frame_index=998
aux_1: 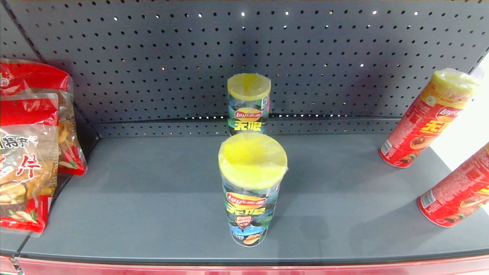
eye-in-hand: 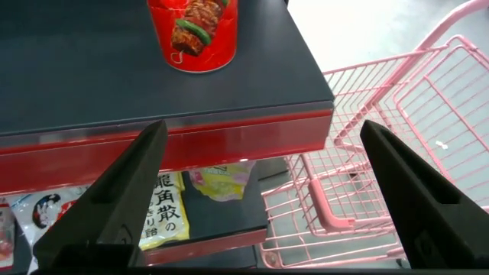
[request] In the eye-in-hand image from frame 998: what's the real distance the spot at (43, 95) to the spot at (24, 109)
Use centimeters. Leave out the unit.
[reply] 1.7
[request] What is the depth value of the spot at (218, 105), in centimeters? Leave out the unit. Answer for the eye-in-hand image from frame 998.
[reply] 20.1
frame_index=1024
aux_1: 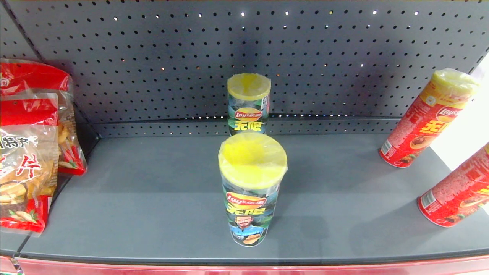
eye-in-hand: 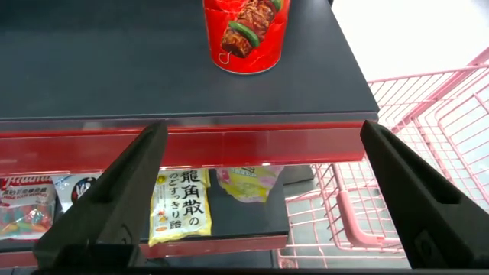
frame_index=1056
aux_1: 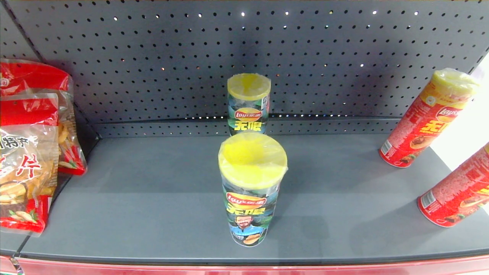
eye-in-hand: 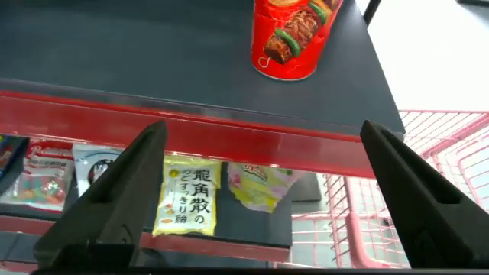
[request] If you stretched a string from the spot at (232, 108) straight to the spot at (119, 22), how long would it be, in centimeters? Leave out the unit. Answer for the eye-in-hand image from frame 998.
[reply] 16.2
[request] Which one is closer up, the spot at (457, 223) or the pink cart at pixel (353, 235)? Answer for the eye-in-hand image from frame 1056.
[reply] spot at (457, 223)
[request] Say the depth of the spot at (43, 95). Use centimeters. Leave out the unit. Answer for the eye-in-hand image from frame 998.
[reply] 19.6
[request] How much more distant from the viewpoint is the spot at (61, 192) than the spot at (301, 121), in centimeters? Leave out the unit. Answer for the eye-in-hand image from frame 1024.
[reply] 30.7
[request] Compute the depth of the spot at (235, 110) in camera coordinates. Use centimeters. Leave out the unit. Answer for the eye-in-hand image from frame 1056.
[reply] 21.1
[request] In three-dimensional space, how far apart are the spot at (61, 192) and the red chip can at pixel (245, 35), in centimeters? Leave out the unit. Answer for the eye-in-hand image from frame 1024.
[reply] 52.8
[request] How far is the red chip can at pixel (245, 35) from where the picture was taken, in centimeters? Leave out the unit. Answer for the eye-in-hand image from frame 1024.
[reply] 19.6
